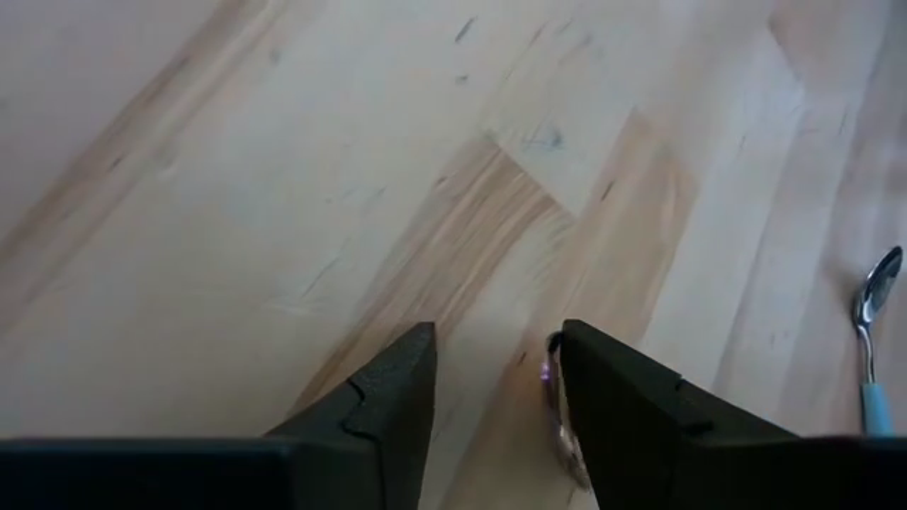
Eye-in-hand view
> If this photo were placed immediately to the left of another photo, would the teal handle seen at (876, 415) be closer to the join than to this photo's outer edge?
yes
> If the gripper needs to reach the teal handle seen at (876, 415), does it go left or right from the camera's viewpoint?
right
